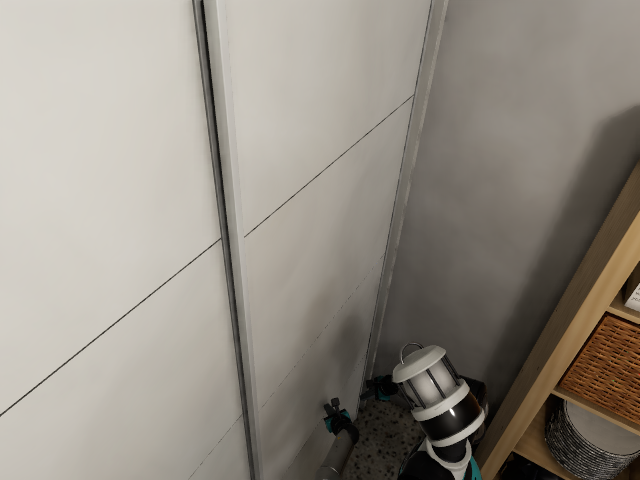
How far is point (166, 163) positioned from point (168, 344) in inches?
12.56

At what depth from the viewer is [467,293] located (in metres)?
1.84

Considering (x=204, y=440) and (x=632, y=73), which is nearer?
(x=204, y=440)

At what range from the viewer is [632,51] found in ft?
3.75

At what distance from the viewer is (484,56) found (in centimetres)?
133.1

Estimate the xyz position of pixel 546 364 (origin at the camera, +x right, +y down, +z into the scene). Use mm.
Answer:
(613, 337, 1285)

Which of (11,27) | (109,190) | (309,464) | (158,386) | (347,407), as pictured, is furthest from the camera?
(347,407)

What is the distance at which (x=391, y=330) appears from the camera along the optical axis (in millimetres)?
2207

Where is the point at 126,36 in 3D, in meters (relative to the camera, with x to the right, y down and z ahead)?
(-0.202, -0.213, 0.496)

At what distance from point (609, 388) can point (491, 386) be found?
0.75 meters

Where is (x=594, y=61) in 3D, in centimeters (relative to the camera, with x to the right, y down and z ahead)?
(69.2, -45.0, 119.6)

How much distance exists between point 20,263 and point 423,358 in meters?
0.77

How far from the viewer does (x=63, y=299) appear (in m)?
0.56

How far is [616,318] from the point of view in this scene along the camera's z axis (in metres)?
1.12

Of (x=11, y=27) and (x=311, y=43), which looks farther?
(x=311, y=43)

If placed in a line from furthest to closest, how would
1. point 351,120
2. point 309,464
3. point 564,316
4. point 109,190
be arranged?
point 309,464, point 564,316, point 351,120, point 109,190

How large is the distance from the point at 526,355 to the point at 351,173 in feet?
3.97

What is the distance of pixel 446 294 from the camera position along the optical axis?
6.228 ft

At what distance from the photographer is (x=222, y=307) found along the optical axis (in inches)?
34.76

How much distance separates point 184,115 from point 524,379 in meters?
1.46

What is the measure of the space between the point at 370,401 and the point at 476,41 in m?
1.84

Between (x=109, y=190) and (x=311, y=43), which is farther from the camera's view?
(x=311, y=43)

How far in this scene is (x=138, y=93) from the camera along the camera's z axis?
21.13 inches
